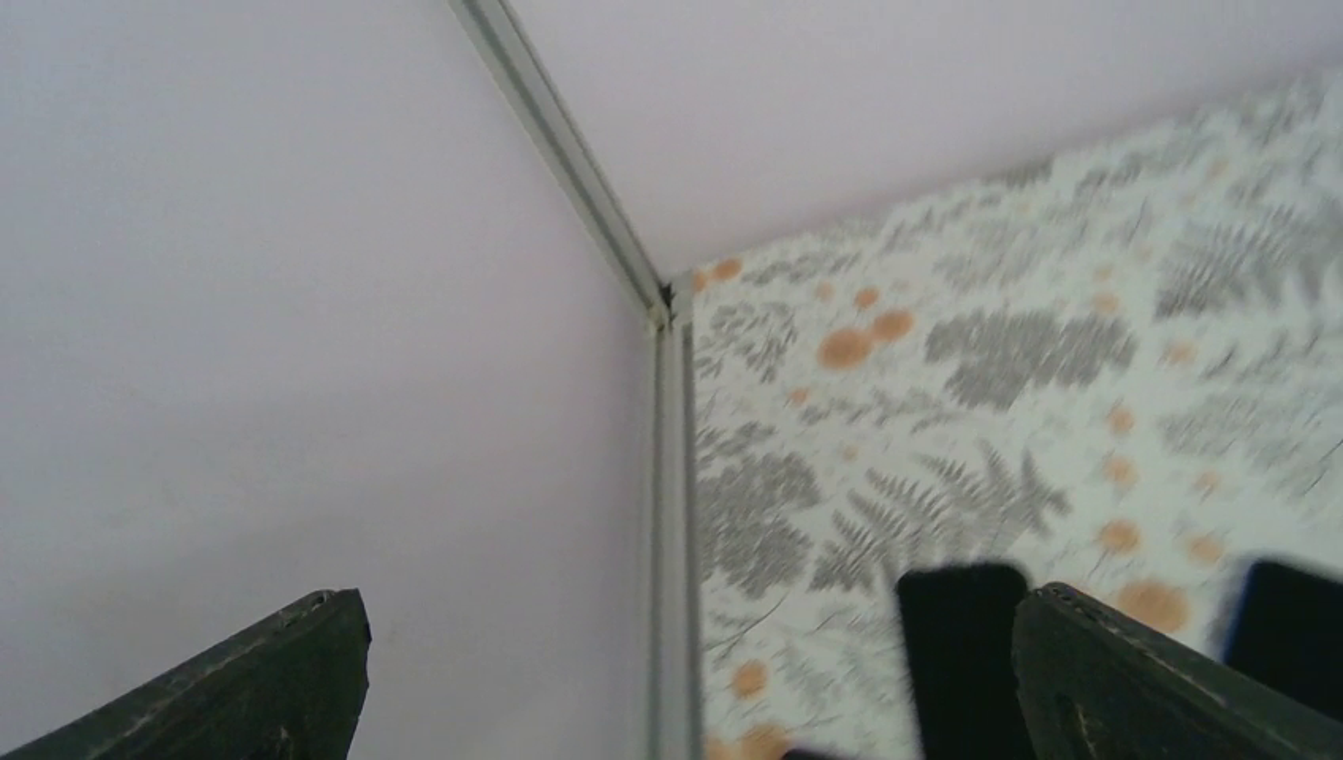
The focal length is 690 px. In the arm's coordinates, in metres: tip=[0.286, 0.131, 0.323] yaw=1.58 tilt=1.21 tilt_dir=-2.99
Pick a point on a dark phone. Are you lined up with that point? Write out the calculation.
Dark phone: at (958, 600)
Going straight down, the gripper lands: below the image
Gap right in the image ≈ 0.044 m
Gap up in the image ≈ 0.129 m
Image right, in the arm's axes = (cos(yaw), sin(yaw)) = (cos(1.58), sin(1.58)) = (-0.009, 1.000)
Image up, in the arm's axes = (-sin(yaw), cos(yaw)) = (-1.000, -0.009)
Move = gap right × image right + gap up × image up = 0.044 × (-0.009, 1.000) + 0.129 × (-1.000, -0.009) = (-0.129, 0.043) m
Goal = tip + move = (0.286, 0.131) + (-0.129, 0.043) = (0.157, 0.174) m
Distance to move = √((-0.129)² + 0.043²) = 0.136 m
Lined up (within 0.02 m)? 0.136 ≥ 0.02, so no
